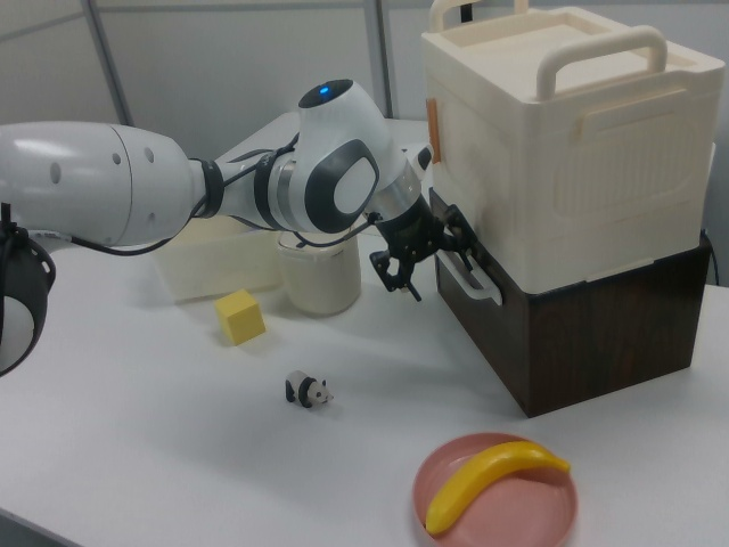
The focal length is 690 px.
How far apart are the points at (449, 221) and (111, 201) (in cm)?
49.4
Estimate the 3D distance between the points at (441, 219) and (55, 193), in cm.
53.1
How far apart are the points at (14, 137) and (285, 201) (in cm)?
30.2
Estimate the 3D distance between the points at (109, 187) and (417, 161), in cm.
42.8
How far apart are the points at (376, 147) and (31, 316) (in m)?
0.434
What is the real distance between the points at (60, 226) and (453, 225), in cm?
53.4
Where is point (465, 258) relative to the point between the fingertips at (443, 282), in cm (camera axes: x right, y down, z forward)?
2.7, -3.4, -3.1
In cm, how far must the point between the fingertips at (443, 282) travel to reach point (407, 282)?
6.5
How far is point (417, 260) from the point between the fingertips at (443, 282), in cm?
7.2
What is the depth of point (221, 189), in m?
0.791
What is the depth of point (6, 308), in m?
0.487
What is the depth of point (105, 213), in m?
0.568
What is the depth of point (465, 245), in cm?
96.8
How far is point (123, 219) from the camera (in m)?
0.582
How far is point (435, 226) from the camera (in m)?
0.931
